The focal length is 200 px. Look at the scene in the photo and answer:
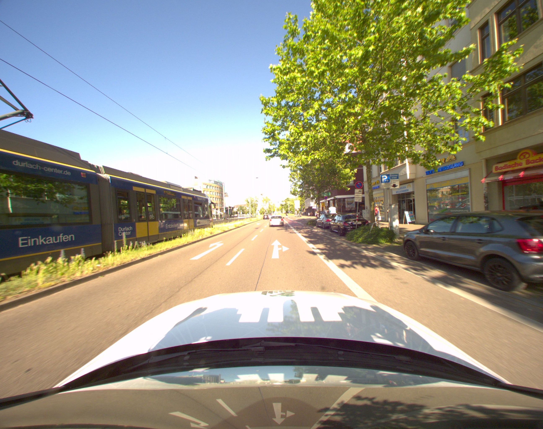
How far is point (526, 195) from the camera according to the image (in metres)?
10.5

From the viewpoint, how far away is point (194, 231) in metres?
13.6

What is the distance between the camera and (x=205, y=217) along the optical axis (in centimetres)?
1651

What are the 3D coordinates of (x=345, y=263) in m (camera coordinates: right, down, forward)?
(2.11, 1.48, 6.09)

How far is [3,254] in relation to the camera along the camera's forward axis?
433cm

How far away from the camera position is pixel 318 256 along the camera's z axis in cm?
707

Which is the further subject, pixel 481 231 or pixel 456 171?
pixel 456 171

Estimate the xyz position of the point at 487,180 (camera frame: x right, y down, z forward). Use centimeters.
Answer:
(1132, -175, 1086)

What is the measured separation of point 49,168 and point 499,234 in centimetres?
1037

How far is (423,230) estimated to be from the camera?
5.72 m

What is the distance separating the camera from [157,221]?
9823 mm

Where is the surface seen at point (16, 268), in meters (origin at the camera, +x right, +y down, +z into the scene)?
(-5.72, 1.21, 4.50)

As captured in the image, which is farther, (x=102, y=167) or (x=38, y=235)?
(x=102, y=167)

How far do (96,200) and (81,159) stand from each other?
4.41 ft

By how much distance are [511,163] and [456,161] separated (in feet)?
12.3

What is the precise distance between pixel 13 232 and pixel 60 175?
1.79 m

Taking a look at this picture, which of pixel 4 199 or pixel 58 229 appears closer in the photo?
pixel 58 229

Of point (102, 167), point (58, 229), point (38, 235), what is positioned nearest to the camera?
point (38, 235)

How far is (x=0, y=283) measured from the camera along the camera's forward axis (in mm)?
4051

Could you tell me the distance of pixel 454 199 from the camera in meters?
12.9

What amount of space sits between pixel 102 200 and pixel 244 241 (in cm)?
642

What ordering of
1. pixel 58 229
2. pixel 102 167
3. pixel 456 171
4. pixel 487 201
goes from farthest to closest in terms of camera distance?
pixel 456 171
pixel 487 201
pixel 102 167
pixel 58 229

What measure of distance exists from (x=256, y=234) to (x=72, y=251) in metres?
10.5
